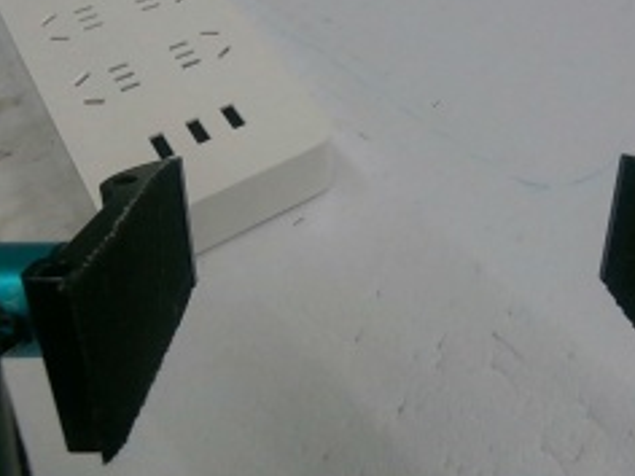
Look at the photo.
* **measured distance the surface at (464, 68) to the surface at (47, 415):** 0.223 m
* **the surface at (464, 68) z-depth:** 0.274 m
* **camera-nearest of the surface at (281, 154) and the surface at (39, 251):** the surface at (39, 251)
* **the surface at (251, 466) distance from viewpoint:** 0.179 m
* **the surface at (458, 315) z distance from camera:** 0.205 m
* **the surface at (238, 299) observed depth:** 0.210 m
